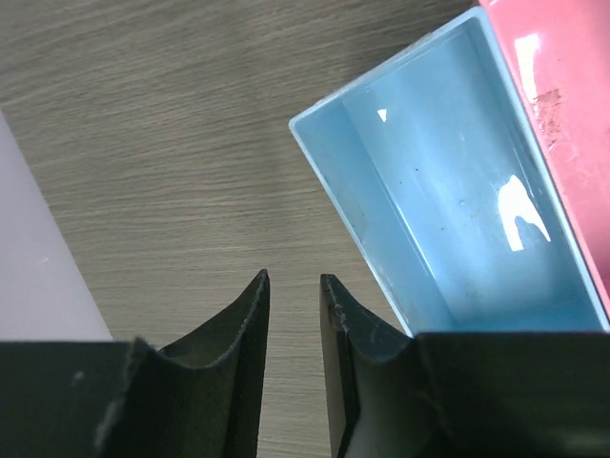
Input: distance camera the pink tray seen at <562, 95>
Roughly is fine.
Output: 17 centimeters
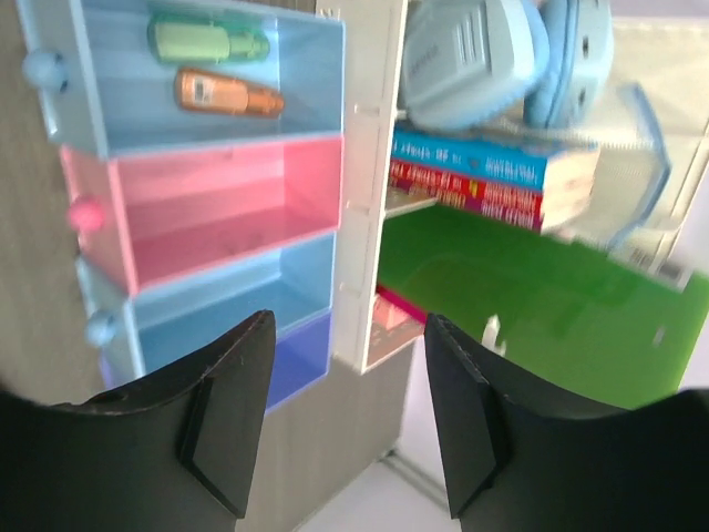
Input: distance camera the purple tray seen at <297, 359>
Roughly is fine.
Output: 42 centimeters
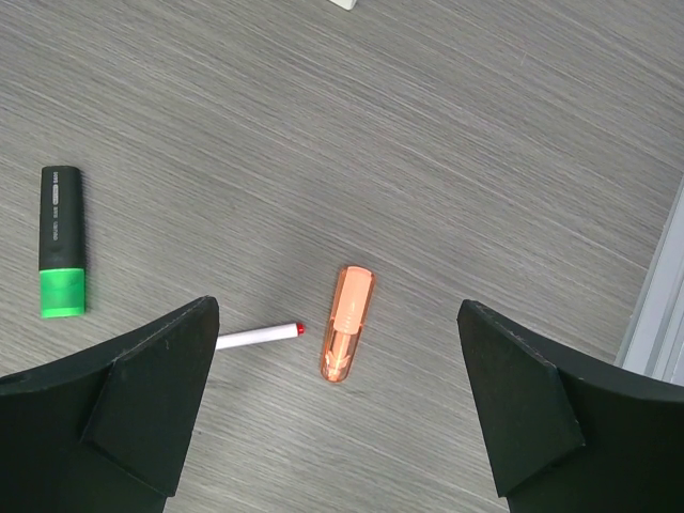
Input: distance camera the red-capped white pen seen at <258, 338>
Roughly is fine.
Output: 30 centimeters
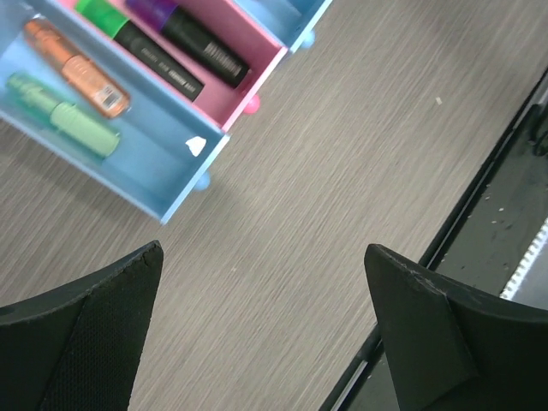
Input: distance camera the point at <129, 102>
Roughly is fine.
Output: 27 centimeters
